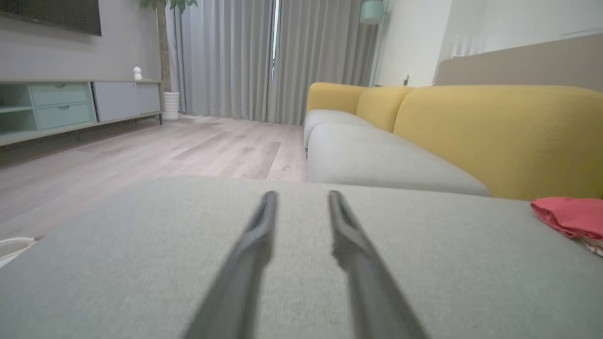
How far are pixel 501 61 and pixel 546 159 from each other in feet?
2.625

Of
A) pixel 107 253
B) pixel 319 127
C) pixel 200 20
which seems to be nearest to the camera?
pixel 107 253

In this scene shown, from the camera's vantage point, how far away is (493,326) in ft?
0.690

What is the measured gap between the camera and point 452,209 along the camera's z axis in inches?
16.63

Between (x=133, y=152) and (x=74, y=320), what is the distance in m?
1.901

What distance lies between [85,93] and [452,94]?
7.954 feet

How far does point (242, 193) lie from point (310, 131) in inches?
59.11

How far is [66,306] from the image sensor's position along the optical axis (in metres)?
0.193

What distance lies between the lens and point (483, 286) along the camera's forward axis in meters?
0.251

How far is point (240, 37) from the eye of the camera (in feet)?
10.877

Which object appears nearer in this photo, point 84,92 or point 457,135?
point 457,135

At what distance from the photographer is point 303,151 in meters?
2.204

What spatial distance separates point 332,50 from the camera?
335.2 centimetres

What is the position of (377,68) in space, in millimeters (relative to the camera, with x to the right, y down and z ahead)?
(1039, -1519, 3117)

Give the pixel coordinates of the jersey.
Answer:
(569,214)

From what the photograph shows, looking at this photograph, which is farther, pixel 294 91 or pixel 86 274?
pixel 294 91

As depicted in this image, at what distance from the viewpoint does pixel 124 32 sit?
2.342 m

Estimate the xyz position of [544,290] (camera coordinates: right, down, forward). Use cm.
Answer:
(28.4, 13.1, 25.1)
